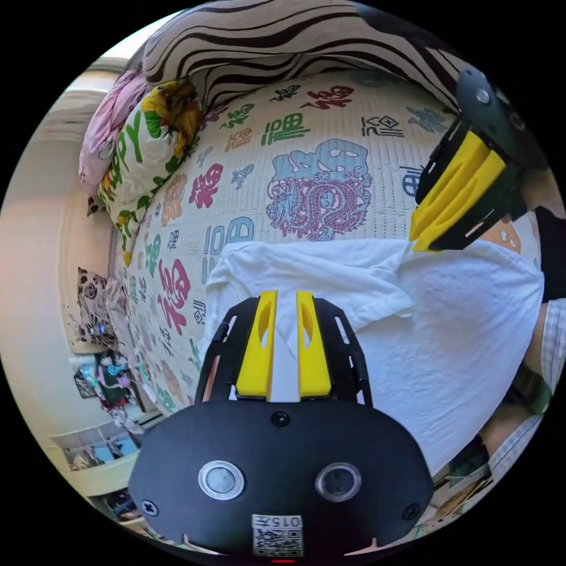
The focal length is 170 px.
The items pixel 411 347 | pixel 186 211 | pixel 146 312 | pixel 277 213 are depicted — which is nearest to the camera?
pixel 411 347

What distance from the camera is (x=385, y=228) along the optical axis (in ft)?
0.623

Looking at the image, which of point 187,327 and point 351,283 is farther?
point 187,327

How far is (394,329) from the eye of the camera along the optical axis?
19.4 centimetres

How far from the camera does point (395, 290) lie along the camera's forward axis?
0.612 feet

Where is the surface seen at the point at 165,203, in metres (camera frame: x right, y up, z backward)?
(-0.433, 0.310, -0.450)

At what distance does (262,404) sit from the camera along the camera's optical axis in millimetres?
50

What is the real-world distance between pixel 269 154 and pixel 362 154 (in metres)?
0.179

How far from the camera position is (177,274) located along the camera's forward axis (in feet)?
1.294

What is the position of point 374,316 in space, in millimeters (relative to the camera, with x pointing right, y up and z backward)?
(117, -34, -200)

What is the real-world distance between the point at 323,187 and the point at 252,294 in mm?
210

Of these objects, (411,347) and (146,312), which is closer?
(411,347)

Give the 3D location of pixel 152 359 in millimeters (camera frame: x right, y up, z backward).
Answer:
(-629, -327, -589)

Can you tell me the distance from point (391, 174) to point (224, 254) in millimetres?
317

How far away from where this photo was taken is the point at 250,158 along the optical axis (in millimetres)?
283

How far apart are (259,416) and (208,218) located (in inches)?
15.56

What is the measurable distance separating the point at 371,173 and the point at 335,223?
102mm

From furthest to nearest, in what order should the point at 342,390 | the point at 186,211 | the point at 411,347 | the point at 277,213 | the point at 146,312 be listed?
1. the point at 146,312
2. the point at 186,211
3. the point at 277,213
4. the point at 411,347
5. the point at 342,390

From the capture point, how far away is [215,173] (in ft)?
1.074

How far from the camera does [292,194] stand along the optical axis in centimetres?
24.6

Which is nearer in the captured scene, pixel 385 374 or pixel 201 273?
pixel 385 374

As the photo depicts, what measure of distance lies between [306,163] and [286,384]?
1.253 feet

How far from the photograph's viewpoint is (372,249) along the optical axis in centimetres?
19.5
